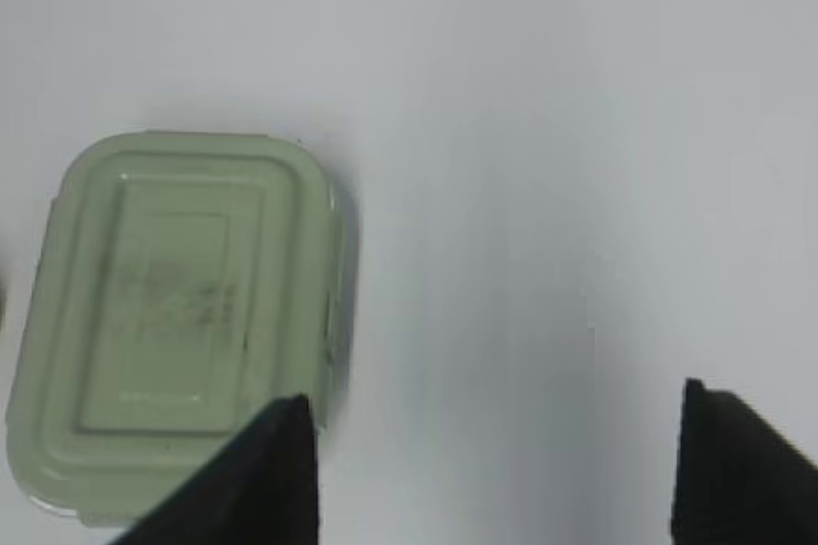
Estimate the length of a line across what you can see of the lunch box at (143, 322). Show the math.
Actual size ≈ 11.9 cm
Opposite edges: (30, 299), (348, 366)
Size in the image = √((348 − 30)² + (366 − 299)²) = 325 px
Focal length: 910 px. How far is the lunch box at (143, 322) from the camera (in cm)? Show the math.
Depth = focal length × actual size / size in the image = 910 × 11.9 / 325 = 33.3 cm
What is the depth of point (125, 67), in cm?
41.8
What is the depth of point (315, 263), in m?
0.333
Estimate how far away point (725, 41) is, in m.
0.447
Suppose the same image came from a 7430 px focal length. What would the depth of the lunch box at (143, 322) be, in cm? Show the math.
Depth = focal length × actual size / size in the image = 7430 × 11.9 / 325 = 272.1 cm
